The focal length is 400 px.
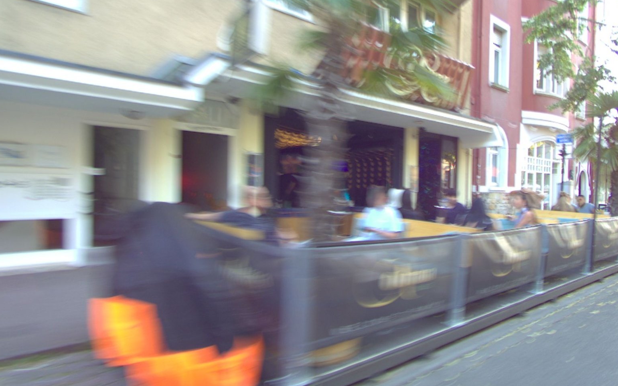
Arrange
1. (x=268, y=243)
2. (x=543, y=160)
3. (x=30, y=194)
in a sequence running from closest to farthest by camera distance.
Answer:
(x=30, y=194)
(x=268, y=243)
(x=543, y=160)

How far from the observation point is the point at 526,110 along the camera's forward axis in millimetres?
14821

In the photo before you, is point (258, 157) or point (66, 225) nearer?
point (66, 225)

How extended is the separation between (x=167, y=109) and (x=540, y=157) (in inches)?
594

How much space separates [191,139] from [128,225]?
104 inches

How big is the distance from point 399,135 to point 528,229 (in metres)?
6.51

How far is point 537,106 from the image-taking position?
14.9 meters

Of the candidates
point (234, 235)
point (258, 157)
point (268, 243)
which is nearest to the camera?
point (234, 235)

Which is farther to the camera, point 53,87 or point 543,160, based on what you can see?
point 543,160

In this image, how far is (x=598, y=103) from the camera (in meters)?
8.49

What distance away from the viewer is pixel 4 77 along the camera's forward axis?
4690mm

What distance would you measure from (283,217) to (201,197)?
6.94ft

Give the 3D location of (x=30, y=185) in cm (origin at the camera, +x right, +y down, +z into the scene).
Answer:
(-396, -10, 592)

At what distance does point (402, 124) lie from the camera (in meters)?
10.6

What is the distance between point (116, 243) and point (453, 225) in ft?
23.2

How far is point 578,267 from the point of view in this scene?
6.56 m

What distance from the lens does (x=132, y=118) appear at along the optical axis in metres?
6.67

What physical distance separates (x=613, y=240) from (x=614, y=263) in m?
0.47

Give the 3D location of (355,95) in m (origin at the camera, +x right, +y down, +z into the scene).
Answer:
(0.37, -0.75, 3.14)

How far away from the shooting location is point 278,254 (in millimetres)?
7216

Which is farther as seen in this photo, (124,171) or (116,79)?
(124,171)

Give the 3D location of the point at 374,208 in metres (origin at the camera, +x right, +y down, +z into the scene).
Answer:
(0.85, 0.19, 5.09)

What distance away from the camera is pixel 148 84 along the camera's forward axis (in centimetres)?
556
